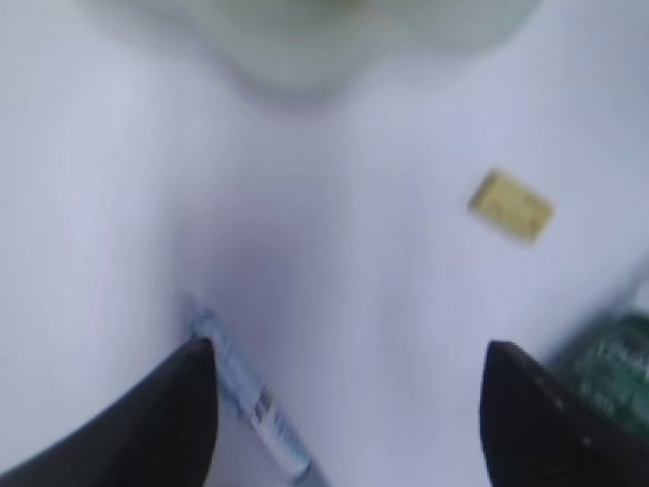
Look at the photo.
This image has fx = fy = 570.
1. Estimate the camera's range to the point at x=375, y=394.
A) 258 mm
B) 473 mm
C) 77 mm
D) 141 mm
A
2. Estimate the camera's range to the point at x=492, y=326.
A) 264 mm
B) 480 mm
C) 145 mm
A
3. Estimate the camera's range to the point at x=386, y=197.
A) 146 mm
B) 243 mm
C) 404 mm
B
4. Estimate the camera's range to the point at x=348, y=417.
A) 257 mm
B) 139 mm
A
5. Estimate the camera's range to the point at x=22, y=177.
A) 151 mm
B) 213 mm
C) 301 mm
B
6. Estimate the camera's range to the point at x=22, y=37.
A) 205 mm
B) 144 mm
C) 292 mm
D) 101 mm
A
